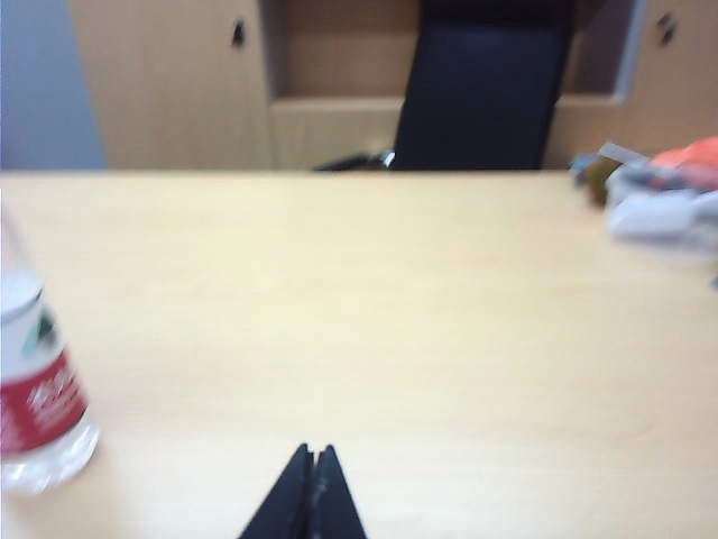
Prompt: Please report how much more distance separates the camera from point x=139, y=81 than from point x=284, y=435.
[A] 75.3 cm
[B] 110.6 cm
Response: B

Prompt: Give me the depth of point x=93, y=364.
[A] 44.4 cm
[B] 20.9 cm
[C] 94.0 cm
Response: A

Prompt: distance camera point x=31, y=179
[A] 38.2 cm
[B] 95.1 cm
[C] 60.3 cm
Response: B

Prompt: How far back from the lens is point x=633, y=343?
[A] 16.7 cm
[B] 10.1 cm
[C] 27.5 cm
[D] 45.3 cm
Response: D

